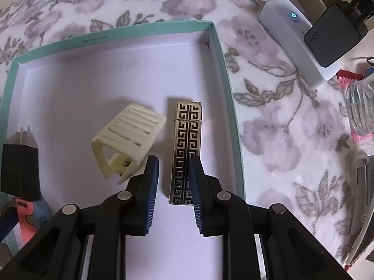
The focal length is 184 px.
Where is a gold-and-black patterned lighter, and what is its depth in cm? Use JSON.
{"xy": [185, 150], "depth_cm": 13.1}
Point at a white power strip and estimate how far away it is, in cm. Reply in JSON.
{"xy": [296, 41], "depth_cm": 15.3}
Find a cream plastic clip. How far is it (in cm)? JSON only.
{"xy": [128, 138], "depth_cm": 11.6}
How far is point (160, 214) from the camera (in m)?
0.133
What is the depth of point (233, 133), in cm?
12.9
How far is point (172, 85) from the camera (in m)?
0.163
